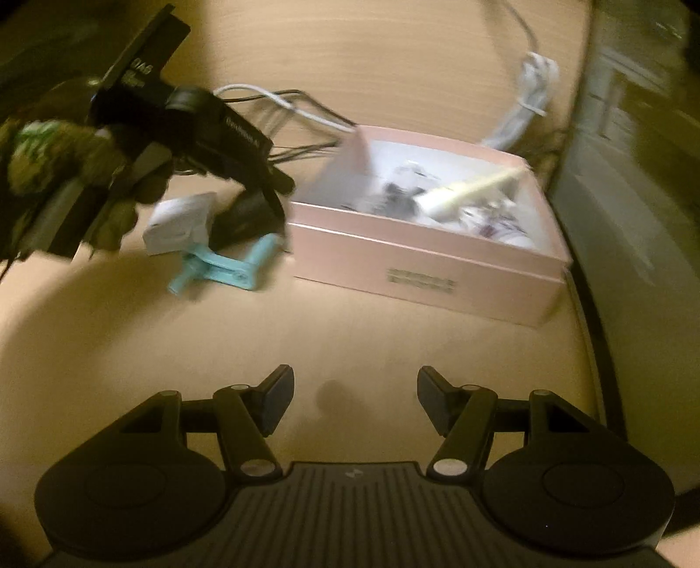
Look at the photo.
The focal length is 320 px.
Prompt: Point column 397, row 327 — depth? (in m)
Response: 0.227 m.

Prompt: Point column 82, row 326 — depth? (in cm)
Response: 20.5 cm.

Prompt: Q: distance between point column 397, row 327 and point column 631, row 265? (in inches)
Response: 7.0 in.

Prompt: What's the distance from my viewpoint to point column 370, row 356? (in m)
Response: 0.209 m.

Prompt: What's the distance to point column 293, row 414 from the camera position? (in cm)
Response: 17.7 cm.

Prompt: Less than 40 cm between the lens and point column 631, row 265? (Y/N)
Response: Y.

